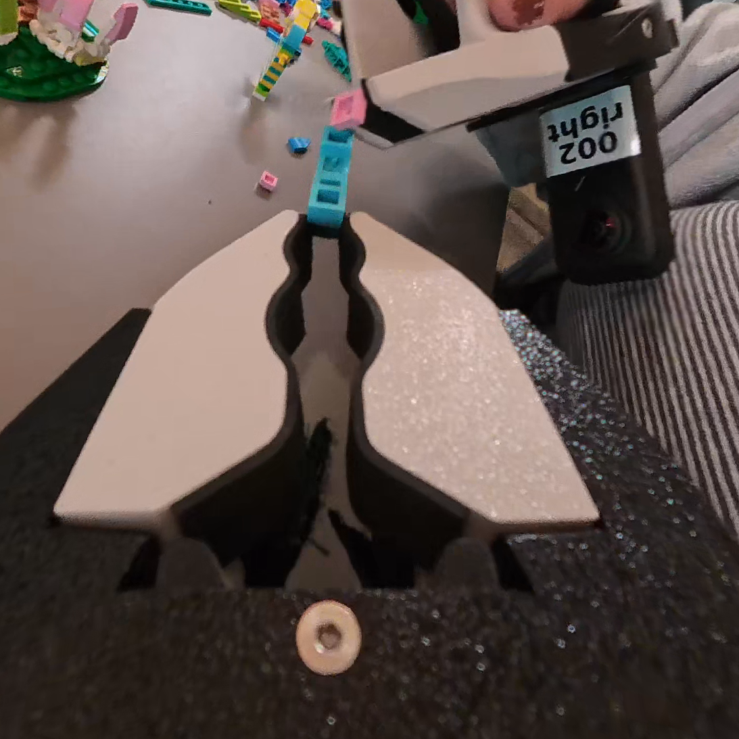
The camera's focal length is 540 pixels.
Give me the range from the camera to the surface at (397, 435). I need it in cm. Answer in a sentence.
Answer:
In this image, the depth of the surface at (397, 435) is roughly 7.7 centimeters.
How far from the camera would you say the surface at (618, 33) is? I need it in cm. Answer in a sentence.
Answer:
The surface at (618, 33) is at a depth of 14.2 centimeters.
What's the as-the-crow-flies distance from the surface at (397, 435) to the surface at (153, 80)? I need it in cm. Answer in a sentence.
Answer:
The 3D distance between the surface at (397, 435) and the surface at (153, 80) comes to 25.8 centimeters.
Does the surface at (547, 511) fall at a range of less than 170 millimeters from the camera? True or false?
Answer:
true
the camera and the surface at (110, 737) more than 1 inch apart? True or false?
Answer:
true
